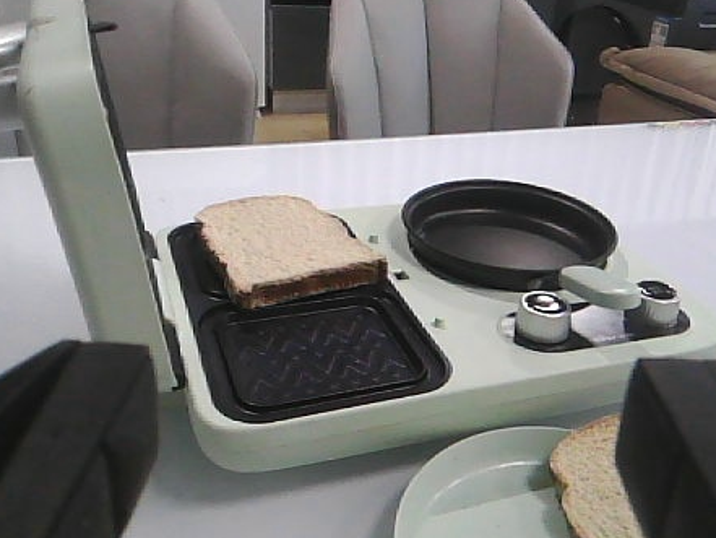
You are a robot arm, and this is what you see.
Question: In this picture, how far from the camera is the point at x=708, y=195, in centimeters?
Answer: The camera sees the point at x=708, y=195 at a depth of 88.7 cm.

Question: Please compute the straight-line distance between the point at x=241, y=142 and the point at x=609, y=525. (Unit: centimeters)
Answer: The Euclidean distance from the point at x=241, y=142 to the point at x=609, y=525 measures 99.2 cm.

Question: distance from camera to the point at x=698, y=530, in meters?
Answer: In this image, the depth of the point at x=698, y=530 is roughly 0.084 m.

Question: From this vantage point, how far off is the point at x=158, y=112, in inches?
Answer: The point at x=158, y=112 sits 52.1 in from the camera.

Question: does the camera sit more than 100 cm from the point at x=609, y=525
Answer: no

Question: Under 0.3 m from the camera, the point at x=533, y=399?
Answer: no

